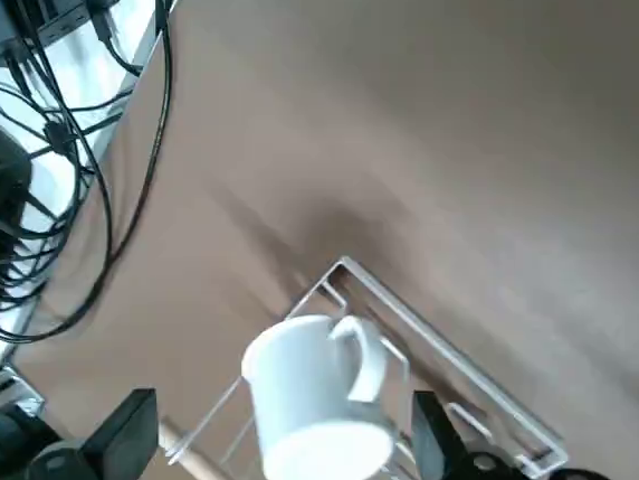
Q1. Estimate the depth separation of the point at (x=368, y=111) relative to the point at (x=278, y=392).
A1. 3.7 inches.

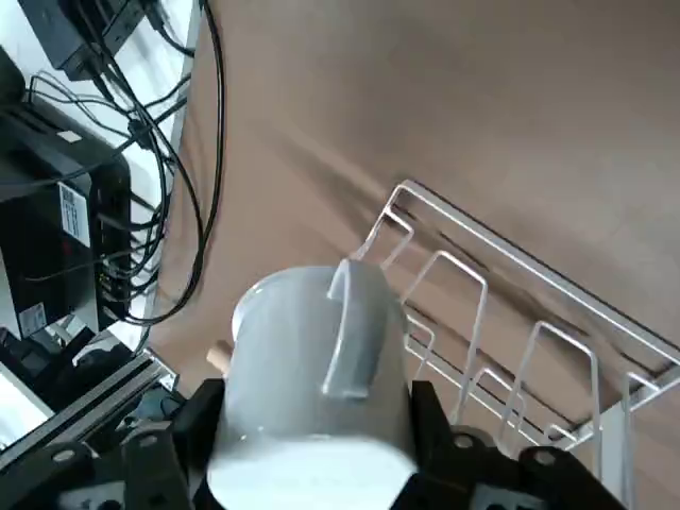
Q2. Estimate the depth separation of the point at (x=587, y=122) relative to the point at (x=204, y=385).
A2. 4.0 inches.

